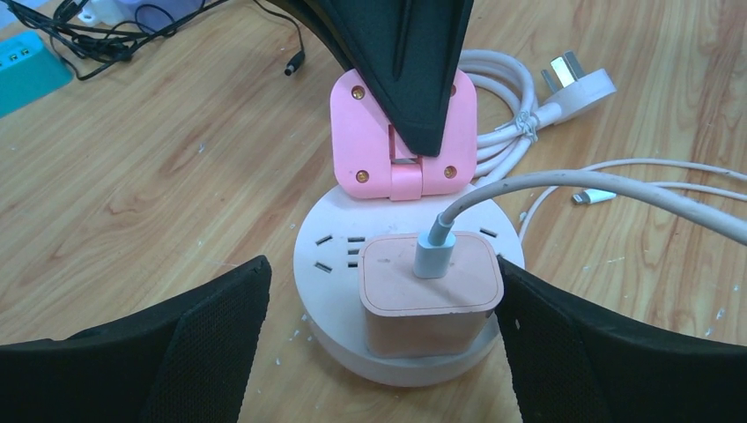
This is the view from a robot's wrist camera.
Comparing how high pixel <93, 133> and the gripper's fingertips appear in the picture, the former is higher.
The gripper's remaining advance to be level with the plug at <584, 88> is 11.0 cm.
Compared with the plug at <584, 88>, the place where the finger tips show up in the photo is lower.
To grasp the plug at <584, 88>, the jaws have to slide right.
